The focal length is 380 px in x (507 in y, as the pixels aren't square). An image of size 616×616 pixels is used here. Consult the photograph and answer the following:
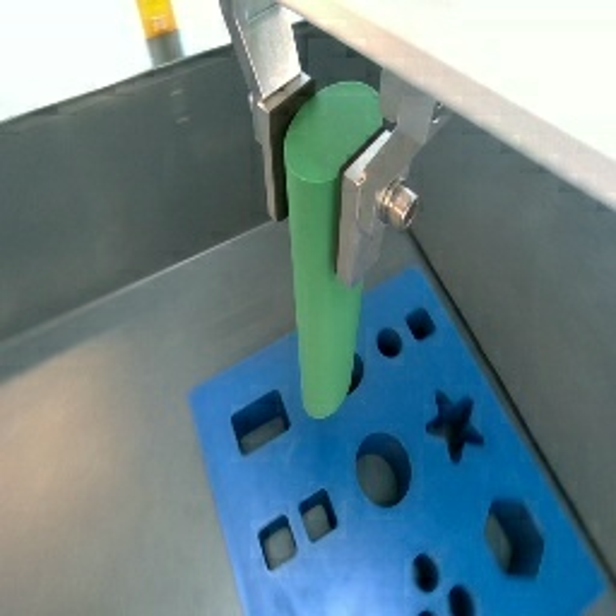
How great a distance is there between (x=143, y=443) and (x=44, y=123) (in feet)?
0.73

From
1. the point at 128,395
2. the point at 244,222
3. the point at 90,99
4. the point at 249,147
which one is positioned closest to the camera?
the point at 90,99

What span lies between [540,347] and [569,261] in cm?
6.1

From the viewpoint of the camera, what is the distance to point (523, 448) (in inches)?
11.52

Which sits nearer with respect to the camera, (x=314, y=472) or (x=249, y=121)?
(x=314, y=472)

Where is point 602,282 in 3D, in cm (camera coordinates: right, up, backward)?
(24.8, 1.5, -30.5)

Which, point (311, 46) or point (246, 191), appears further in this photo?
point (246, 191)

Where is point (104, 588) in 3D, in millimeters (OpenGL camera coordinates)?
(-157, -168, -297)

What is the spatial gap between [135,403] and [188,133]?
20.2cm

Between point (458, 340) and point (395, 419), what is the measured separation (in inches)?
3.27

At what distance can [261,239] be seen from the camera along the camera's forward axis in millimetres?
439

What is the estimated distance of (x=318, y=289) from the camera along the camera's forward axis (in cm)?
15.2

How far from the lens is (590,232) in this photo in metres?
0.31

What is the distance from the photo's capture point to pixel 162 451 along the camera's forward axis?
340 millimetres

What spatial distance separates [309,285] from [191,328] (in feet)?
0.88

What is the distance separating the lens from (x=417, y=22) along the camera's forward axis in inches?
2.79

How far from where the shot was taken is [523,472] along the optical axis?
0.936 feet

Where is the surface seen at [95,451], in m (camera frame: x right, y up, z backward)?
(-0.188, -0.098, -0.340)

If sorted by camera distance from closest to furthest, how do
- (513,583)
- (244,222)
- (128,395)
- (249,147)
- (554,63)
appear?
(554,63) < (513,583) < (128,395) < (249,147) < (244,222)

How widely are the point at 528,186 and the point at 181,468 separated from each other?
0.37 m

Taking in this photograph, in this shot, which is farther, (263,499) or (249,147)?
(249,147)

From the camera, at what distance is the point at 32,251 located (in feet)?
1.15

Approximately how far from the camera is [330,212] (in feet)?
0.41
